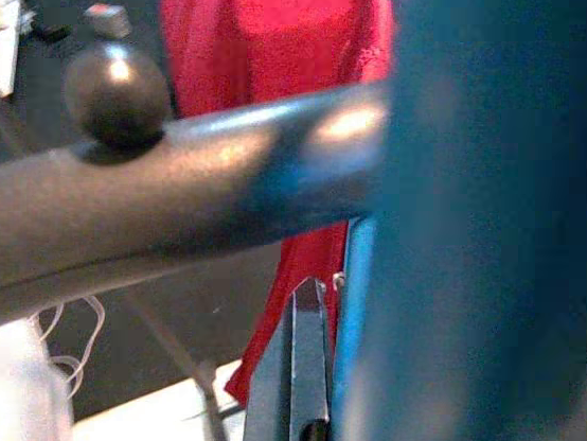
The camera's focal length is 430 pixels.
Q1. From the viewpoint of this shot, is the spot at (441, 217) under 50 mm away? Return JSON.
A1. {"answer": false}

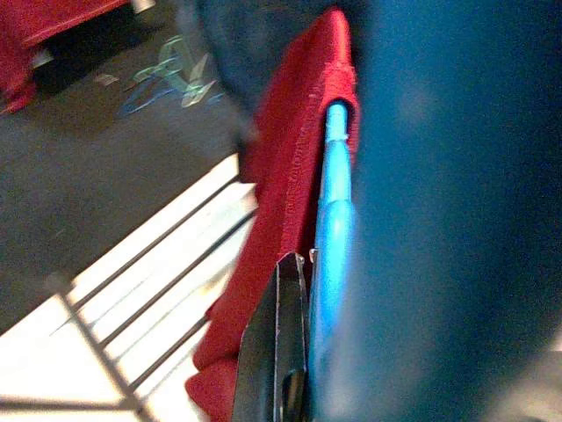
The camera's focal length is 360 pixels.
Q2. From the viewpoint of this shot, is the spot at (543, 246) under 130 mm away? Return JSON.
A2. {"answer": true}

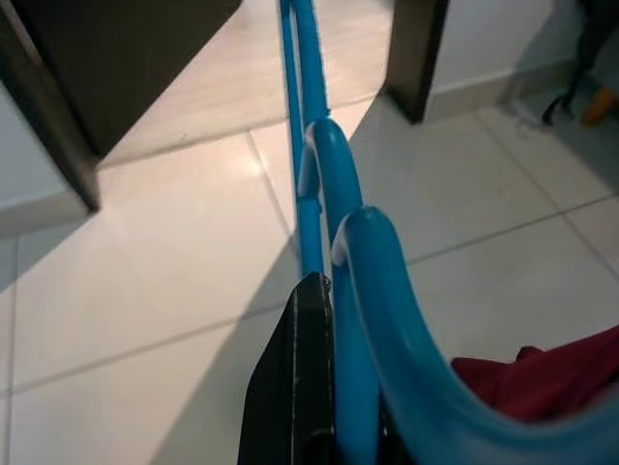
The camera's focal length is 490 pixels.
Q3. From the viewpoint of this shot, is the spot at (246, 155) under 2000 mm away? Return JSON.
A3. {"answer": true}

